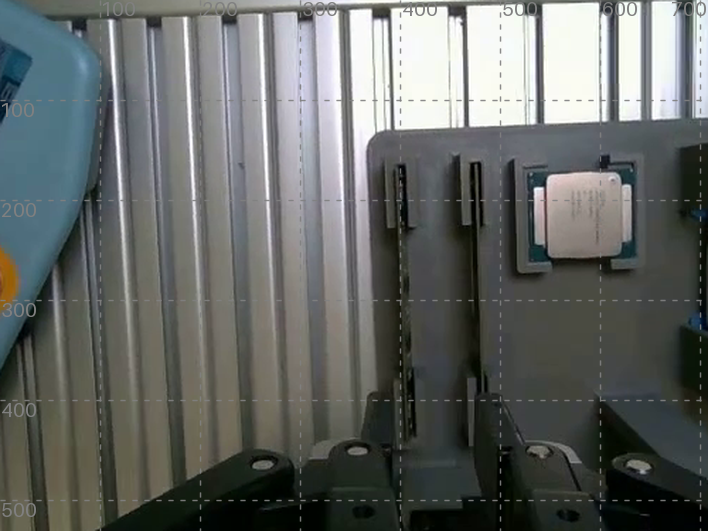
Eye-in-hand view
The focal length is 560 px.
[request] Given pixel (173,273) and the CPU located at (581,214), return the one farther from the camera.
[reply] Pixel (173,273).
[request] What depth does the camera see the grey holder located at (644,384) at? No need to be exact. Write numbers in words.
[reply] Two hundred eighty-eight millimetres.
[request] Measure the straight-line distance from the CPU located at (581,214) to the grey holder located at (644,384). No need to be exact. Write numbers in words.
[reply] One hundred millimetres.
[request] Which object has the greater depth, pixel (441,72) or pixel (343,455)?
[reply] Pixel (441,72).
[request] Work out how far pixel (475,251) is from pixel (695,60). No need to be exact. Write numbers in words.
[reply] One hundred fifty-eight millimetres.
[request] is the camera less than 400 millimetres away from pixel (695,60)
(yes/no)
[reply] Yes.
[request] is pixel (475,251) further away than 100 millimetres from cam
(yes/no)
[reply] Yes.
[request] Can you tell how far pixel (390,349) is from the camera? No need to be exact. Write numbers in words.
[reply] Three hundred millimetres.
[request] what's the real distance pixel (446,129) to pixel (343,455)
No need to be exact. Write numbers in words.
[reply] Two hundred thirteen millimetres.
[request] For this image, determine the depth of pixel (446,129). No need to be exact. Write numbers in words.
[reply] Two hundred eighty-four millimetres.
